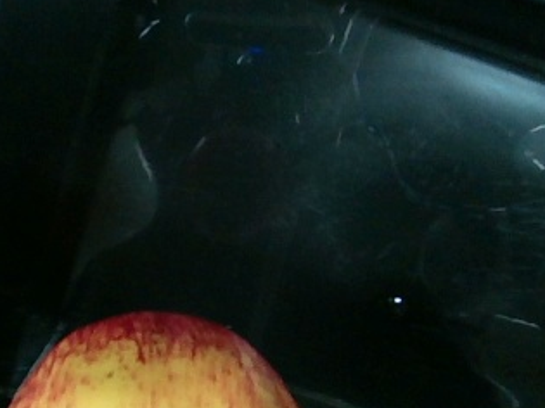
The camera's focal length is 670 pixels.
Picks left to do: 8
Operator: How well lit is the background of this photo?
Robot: Very dark and dim
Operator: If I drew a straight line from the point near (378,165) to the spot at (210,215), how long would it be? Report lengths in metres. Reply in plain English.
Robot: 0.071 m or so.
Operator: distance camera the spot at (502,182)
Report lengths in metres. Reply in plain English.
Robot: 0.277 m or so.
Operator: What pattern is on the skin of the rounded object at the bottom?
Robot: It has red streaks and mottling over a yellow base.
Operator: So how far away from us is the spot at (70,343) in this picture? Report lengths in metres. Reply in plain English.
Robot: Maybe 0.138 m.
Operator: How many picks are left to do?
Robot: There are 8 picks left to do.
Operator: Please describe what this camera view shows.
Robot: A rounded red and yellow object that looks like an apple is partly visible at the bottom left. Behind it is a dark, shiny surface with pale streaks and glints of light. Most of the scene is in shadow.
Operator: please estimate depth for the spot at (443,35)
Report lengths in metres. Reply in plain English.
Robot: 0.262 m.
